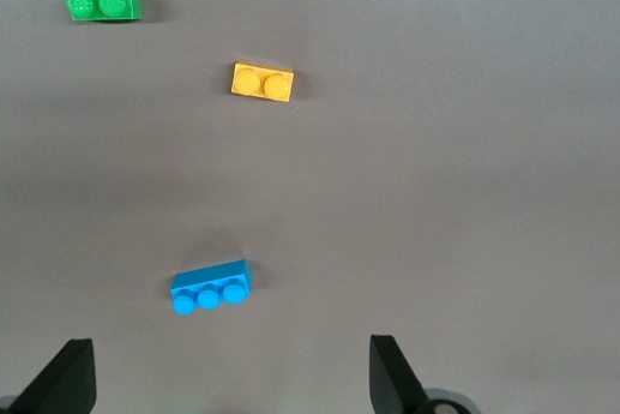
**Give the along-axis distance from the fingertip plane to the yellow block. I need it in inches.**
Approx. 13.1 inches.

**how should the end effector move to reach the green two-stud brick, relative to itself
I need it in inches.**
5.6 inches to the left, 7.8 inches up, 12.0 inches forward.

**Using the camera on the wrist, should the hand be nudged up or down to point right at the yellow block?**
Up.

